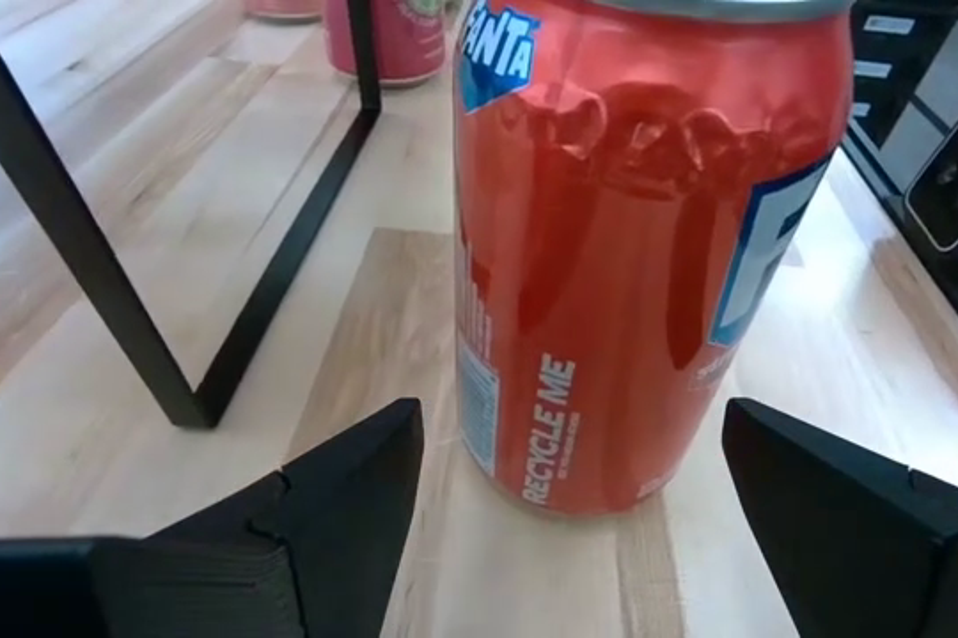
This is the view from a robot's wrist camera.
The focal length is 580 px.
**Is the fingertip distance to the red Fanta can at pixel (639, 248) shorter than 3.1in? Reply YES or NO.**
YES

